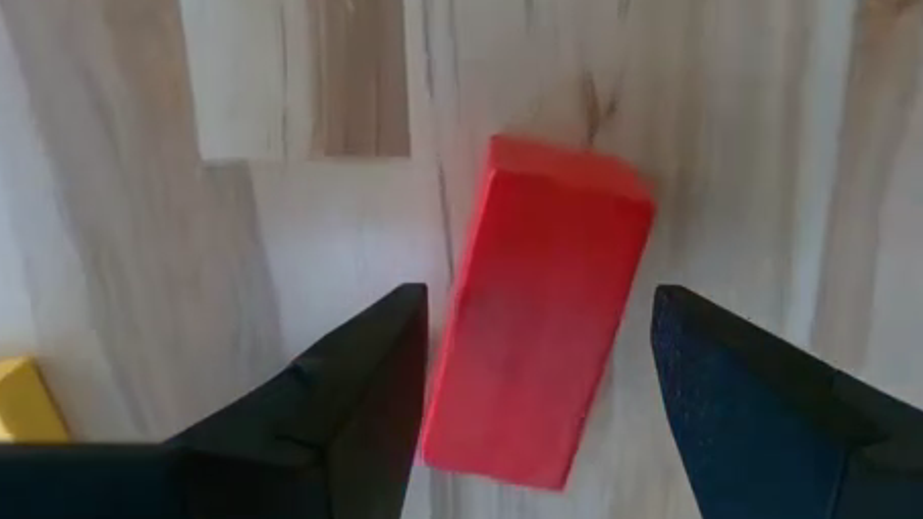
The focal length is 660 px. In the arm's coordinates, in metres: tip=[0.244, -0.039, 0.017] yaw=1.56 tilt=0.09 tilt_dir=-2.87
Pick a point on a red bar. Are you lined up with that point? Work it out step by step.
Red bar: pixel (565, 206)
Where the gripper would land: (551, 310)
Error right in the picture: about 0.003 m
Error up in the picture: about 0.018 m
Picture right, in the arm's axes = (cos(yaw), sin(yaw)) = (cos(1.56), sin(1.56)) = (0.011, 1.000)
Picture up, in the arm's axes = (-sin(yaw), cos(yaw)) = (-1.000, 0.011)
Move = error right * picture right + error up * picture up = 0.003 * (0.011, 1.000) + 0.018 * (-1.000, 0.011) = (-0.018, 0.003) m
New position = tip + move = (0.244, -0.039) + (-0.018, 0.003) = (0.226, -0.036) m
Length of the move = sqrt((-0.018)^2 + 0.003^2) = 0.018 m
Lined up (within 0.02 m)? 0.018 < 0.02, so yes
